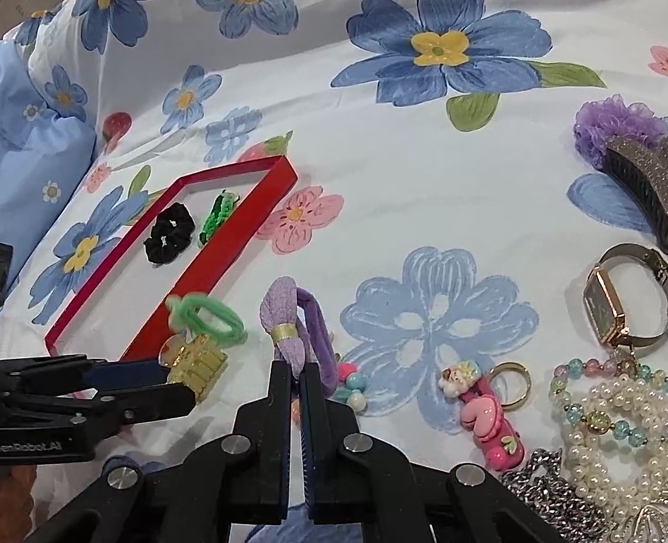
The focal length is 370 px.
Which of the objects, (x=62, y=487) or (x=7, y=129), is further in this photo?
(x=7, y=129)

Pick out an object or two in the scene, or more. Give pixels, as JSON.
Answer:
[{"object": "pink charm keyring", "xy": [484, 415]}, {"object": "purple hair tie", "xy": [289, 322]}, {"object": "watch", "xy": [620, 304]}, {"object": "silver chain", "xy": [549, 493]}, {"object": "purple scrunchie", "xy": [614, 124]}]

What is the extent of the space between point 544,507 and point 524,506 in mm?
83

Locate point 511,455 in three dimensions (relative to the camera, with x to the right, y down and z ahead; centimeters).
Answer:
(7.4, 7.3, 12.3)

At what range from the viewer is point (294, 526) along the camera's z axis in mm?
124

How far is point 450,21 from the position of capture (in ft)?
1.277

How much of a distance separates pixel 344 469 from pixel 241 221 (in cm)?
26.2

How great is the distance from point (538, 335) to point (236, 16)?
0.572 m

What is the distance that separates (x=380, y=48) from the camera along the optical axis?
42.7cm

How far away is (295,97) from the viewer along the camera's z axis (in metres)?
0.448

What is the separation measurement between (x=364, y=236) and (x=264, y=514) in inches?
8.31

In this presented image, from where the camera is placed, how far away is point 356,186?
29.8 cm

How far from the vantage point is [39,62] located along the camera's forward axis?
572 mm

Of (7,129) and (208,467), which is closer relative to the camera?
(208,467)

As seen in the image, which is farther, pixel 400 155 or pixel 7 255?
pixel 400 155

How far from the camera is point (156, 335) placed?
0.247m

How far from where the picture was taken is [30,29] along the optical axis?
0.590 metres

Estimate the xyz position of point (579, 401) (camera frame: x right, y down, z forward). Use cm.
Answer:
(11.4, 5.8, 13.2)
